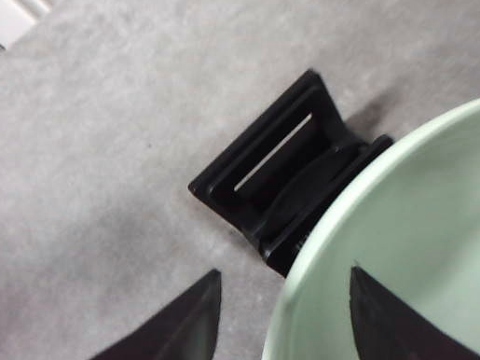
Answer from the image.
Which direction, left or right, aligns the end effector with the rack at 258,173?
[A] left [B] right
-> [A] left
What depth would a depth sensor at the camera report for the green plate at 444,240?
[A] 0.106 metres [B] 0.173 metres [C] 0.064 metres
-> [B] 0.173 metres
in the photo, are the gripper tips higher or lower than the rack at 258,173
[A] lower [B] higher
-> [A] lower
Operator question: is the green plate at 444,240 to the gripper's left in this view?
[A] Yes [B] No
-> [B] No
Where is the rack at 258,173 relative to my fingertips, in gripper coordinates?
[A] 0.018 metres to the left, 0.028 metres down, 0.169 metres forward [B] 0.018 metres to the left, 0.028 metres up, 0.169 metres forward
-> [A] 0.018 metres to the left, 0.028 metres down, 0.169 metres forward
